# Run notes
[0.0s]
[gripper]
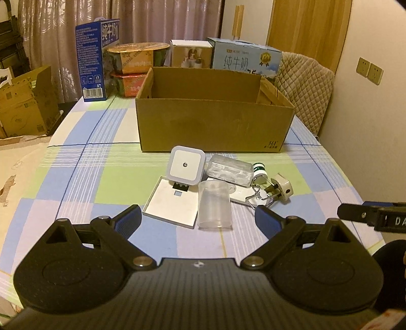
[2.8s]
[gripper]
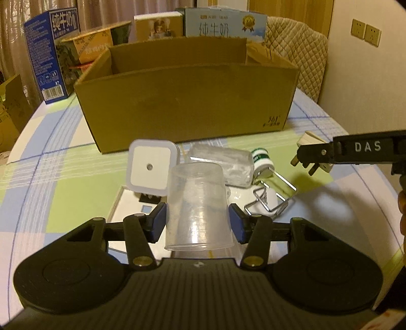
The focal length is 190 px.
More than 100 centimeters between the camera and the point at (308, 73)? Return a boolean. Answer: false
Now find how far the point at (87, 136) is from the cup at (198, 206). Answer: roughly 29.8 centimeters
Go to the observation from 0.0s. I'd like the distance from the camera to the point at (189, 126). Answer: I'd estimate 37.2 centimeters.
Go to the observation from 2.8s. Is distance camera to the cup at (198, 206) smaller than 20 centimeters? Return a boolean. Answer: true
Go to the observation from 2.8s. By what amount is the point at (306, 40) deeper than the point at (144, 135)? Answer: The point at (306, 40) sits 32.9 centimeters further back.
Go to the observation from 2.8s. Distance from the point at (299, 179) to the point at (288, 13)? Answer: Roughly 76.1 centimeters.
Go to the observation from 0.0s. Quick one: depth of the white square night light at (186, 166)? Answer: Close to 33.4 centimeters.
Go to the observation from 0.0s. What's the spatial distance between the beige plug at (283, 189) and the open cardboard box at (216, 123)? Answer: Best guess: 18.2 centimeters.
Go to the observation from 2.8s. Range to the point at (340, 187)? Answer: The depth is 24.2 centimeters.
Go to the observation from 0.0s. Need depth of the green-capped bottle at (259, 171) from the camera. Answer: I'd say 35.7 centimeters.
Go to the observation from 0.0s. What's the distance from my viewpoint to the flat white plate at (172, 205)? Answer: Depth: 31.6 centimeters.
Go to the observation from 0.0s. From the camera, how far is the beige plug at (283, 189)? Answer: The camera is 31.0 centimeters from the beige plug at (283, 189).
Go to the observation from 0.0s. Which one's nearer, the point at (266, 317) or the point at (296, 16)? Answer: The closer one is the point at (266, 317).
